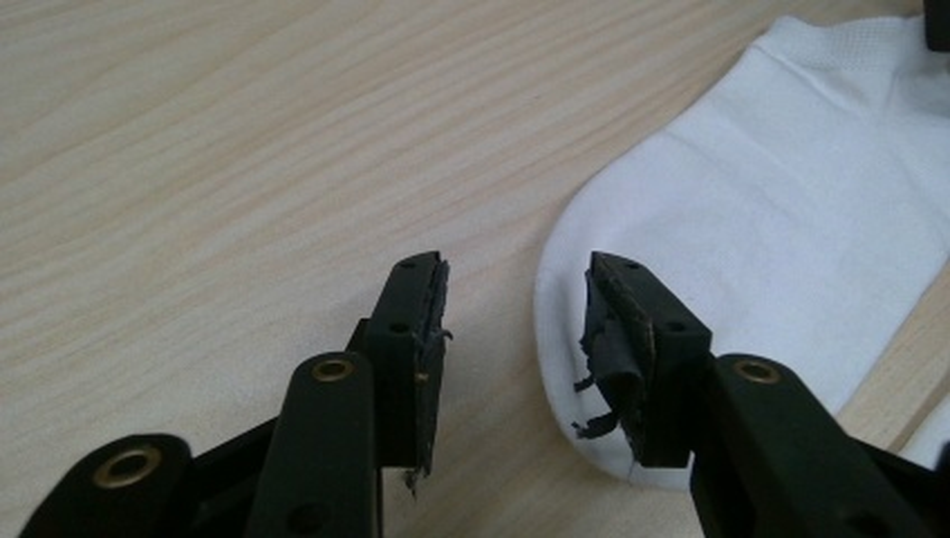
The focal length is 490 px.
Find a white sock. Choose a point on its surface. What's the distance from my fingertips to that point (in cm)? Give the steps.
Where the fingertips would meet: at (519, 297), depth ≈ 11.2 cm
White sock: at (776, 202), depth ≈ 14.1 cm
Forward = object depth - fingertip depth = 14.1 - 11.2 = 2.9 cm
Right of the fingertips ≈ 7.8 cm
Down from the fingertips ≈ -2.6 cm
Total distance = sqrt(forward^2 + right^2 + down^2) = sqrt(2.9^2 + 7.8^2 + (-2.6)^2) = 8.7 cm
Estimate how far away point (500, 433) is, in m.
0.11
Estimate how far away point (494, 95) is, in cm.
15.3
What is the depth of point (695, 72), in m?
0.17
